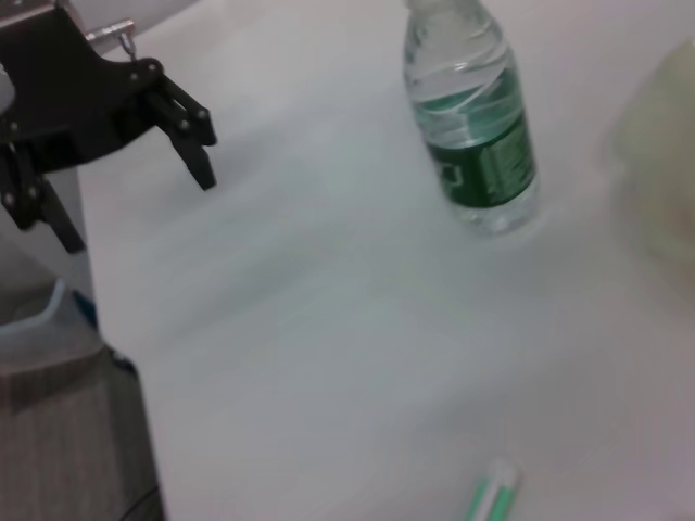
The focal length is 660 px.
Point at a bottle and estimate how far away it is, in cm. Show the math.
Pixel: (459, 67)
Opposite edges: (418, 124), (522, 102)
Size in pixels = sqrt((522 - 418)**2 + (124 - 102)**2) = 106 px
Actual size ~ 5.7 cm
Distance from the camera = focal length * actual size / size in pixels = 660 * 5.7 / 106 = 35.5 cm
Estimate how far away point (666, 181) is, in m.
0.372
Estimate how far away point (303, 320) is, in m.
0.433
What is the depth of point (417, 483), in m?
0.345
